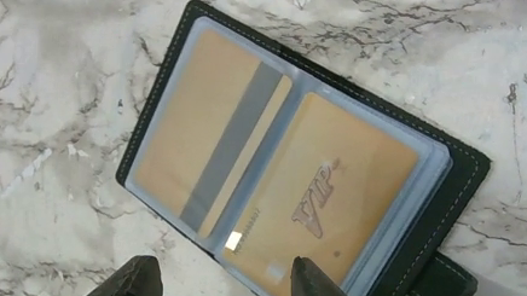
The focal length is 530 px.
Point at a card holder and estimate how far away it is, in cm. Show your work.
Position in the image: (279, 162)
Endpoints: (145, 105), (475, 283)
Size in the image = sqrt((475 - 145)^2 + (283 - 105)^2) = 375 px
Real size: about 17.6 cm
Depth = focal length * real size / size in the image = 530 * 17.6 / 375 = 24.9 cm
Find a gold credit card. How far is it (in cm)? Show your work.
Position in the image: (340, 167)
Endpoints: (264, 289), (365, 120)
Size in the image = sqrt((365 - 264)^2 + (289 - 120)^2) = 197 px
Real size: about 8.6 cm
Depth = focal length * real size / size in the image = 530 * 8.6 / 197 = 23.1 cm
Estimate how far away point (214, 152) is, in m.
0.25
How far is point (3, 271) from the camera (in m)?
0.35
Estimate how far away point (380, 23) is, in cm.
21.4
